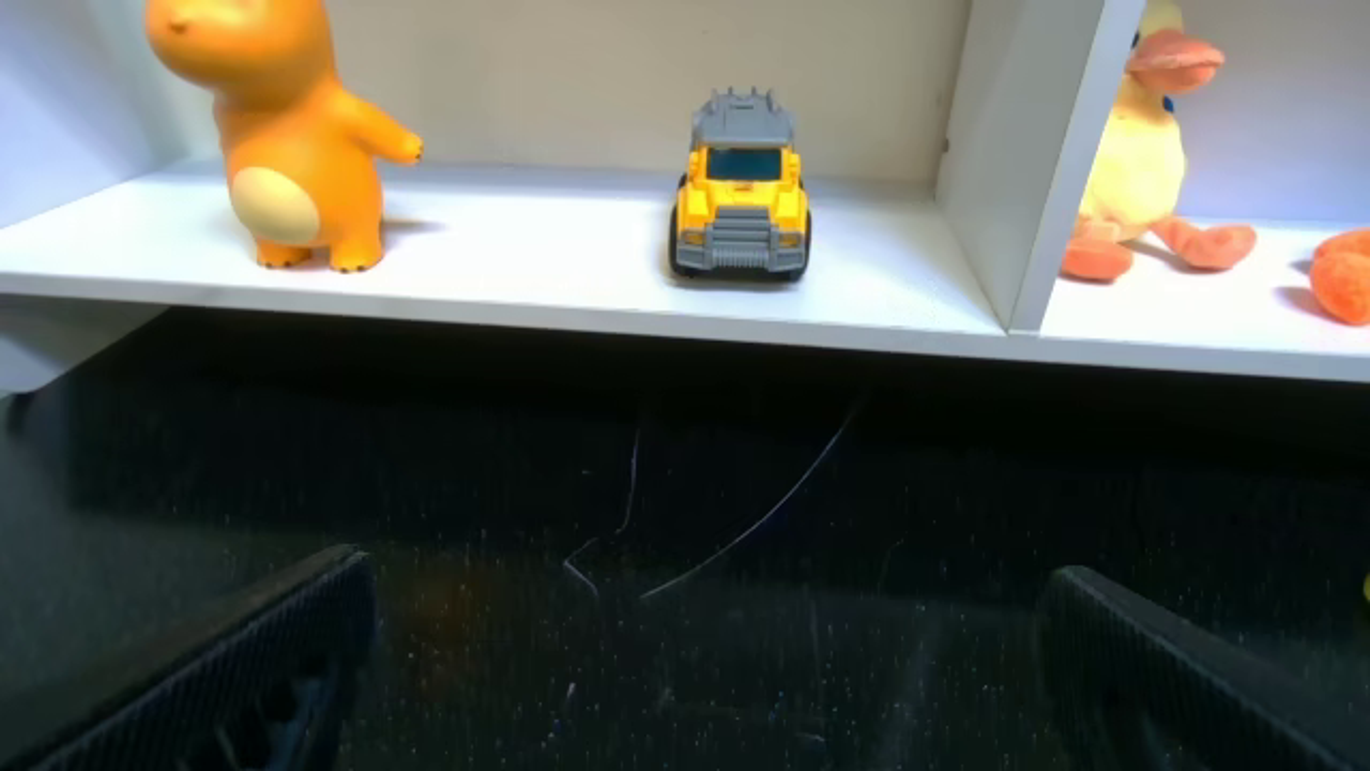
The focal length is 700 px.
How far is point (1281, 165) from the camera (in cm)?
37.5
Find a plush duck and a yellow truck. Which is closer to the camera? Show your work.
Plush duck: at (1135, 183), depth ≈ 32.2 cm
Yellow truck: at (739, 215), depth ≈ 29.0 cm
Comparison: 29.0 < 32.2
Answer: yellow truck
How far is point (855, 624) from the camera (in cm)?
27.4
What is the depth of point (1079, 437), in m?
0.370
